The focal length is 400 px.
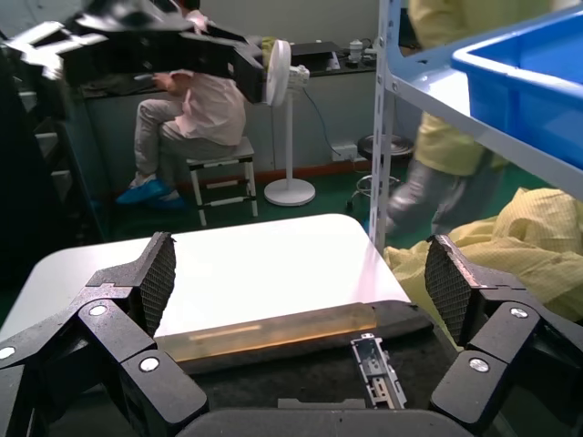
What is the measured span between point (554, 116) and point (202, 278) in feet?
1.580

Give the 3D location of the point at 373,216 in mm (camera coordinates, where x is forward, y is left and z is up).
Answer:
(709, -143, 4)

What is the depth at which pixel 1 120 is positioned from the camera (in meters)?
1.545

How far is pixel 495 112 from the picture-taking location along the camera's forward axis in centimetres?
39.2

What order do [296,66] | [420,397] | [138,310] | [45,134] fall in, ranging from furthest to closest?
[296,66] → [45,134] → [420,397] → [138,310]

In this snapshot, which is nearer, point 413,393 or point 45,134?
point 413,393

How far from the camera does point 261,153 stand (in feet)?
8.843

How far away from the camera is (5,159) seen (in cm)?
162.8

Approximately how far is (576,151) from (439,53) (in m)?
0.379

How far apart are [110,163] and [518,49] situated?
7.859ft

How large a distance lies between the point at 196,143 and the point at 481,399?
2079 millimetres

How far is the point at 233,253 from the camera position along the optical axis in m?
0.663

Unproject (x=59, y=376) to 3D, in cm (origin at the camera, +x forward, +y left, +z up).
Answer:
(9.0, 5.4, -3.7)

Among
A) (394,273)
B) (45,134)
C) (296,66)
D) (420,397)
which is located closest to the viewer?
(420,397)

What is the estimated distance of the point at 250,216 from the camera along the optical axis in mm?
2480

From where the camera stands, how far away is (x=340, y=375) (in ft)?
1.431

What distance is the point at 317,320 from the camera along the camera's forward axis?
0.502m

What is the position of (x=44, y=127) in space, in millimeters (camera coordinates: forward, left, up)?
(1713, 1093, 400)

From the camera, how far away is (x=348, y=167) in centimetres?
295.9

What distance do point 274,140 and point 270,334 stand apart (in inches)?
89.72

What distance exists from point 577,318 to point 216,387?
48.1cm

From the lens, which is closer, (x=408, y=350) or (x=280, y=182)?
(x=408, y=350)
